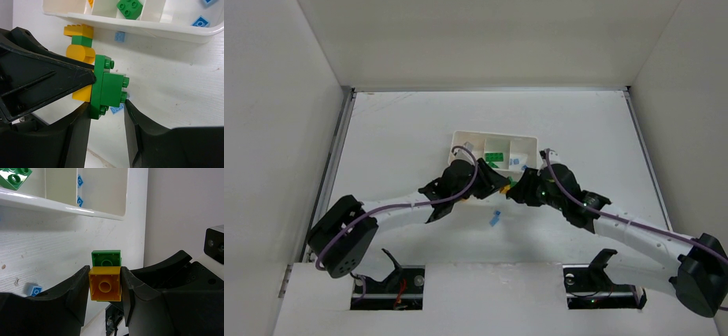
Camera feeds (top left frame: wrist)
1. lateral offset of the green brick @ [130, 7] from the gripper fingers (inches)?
right by 1.4 inches
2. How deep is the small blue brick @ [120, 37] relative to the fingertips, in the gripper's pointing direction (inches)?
6.0 inches
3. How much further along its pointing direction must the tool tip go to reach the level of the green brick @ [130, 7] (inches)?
6.2 inches
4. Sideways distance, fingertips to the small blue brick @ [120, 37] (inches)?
right by 0.8 inches
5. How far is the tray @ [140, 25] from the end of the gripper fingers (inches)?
3.5 inches
